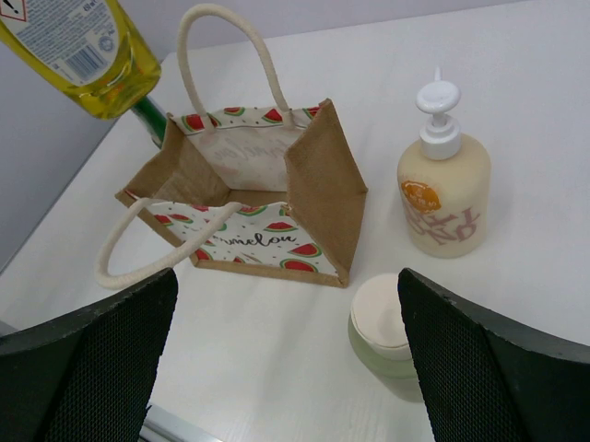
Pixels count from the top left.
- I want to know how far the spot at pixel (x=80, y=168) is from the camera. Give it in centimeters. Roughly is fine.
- Its depth is about 85 cm.
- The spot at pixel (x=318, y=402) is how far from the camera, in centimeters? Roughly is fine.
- 35 cm from the camera.
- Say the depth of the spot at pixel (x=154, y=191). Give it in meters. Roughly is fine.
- About 0.41 m.
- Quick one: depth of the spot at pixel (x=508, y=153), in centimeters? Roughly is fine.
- Maybe 42 cm.
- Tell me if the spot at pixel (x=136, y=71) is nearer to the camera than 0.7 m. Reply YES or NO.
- YES.
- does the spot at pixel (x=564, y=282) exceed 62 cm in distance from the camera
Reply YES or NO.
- NO.
